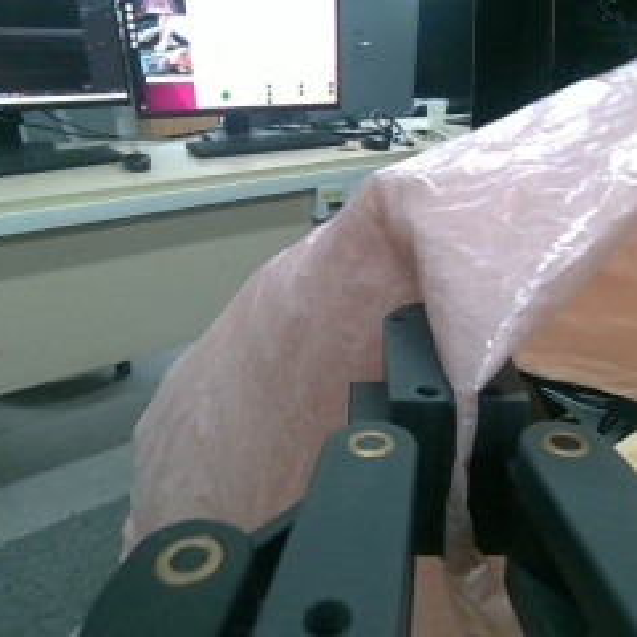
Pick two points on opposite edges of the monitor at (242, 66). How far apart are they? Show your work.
Physical span ≈ 59.7 cm
Opposite edges: (128, 66), (338, 66)
Span in pixels = 338 - 128 = 210 px
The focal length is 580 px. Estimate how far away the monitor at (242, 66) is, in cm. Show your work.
Depth = focal length · physical span / span in pixels = 580 · 59.7 / 210 = 164.9 cm
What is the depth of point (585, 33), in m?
1.30
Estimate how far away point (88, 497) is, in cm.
138.5
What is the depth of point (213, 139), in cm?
158.6
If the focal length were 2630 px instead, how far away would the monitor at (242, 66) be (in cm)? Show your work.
Depth = focal length · physical span / span in pixels = 2630 · 59.7 / 210 = 747.7 cm
